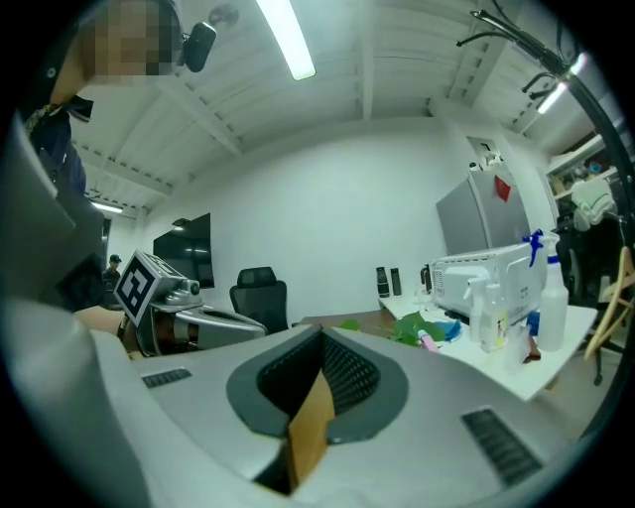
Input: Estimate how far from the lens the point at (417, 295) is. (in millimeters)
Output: 801 millimeters
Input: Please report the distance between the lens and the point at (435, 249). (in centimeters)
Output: 114.2 centimeters
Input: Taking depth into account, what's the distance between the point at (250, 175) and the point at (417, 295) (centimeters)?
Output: 204.5 centimeters
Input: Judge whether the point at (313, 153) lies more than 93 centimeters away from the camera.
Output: yes
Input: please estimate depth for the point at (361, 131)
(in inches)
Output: 53.7 inches
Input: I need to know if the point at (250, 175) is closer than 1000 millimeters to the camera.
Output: no
